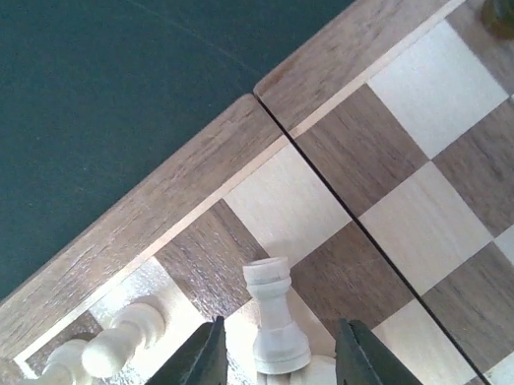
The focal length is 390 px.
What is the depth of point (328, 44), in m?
0.12
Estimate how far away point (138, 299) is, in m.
0.13
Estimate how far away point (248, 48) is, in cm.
14.4
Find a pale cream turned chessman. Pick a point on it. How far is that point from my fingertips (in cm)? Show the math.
Where the fingertips would meet: at (280, 341), depth ≈ 9.6 cm
Pale cream turned chessman: at (137, 326), depth ≈ 11.6 cm
Forward = object depth - fingertip depth = 11.6 - 9.6 = 2.0 cm
Right of the fingertips ≈ -4.3 cm
Down from the fingertips ≈ 0.3 cm
Distance = √(forward² + right² + down²) = √(2.0² + (-4.3)² + 0.3²) = 4.8 cm
